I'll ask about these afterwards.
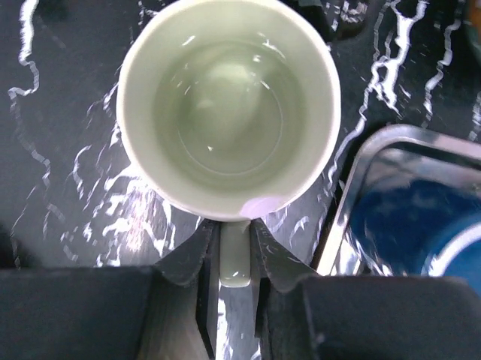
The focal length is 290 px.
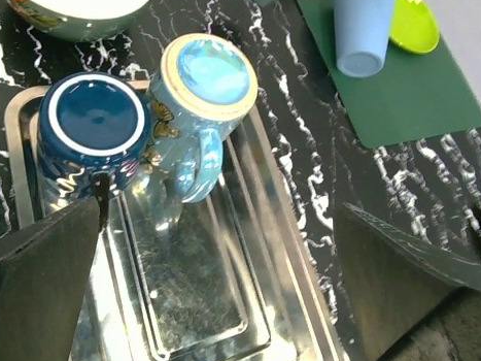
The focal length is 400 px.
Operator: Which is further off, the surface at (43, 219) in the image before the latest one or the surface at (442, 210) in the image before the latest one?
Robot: the surface at (43, 219) in the image before the latest one
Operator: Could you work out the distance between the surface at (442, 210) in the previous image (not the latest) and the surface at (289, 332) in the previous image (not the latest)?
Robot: 16.0 centimetres
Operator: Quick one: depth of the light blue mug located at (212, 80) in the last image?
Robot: 31.5 centimetres
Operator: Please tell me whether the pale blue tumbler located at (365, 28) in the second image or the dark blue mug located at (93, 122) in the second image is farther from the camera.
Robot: the pale blue tumbler
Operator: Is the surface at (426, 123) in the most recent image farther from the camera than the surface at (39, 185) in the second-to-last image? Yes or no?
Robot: yes
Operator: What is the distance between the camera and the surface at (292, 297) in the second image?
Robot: 40.8 centimetres
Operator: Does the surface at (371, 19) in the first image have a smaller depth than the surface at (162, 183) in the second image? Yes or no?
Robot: yes
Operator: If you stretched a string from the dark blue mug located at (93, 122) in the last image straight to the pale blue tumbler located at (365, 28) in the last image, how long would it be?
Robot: 38.5 centimetres
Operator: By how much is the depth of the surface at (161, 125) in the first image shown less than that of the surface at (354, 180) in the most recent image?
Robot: 37.2 centimetres
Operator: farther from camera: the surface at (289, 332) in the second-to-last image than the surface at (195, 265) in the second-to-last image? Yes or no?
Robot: no
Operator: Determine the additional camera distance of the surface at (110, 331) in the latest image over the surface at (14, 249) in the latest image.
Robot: 23.3 centimetres
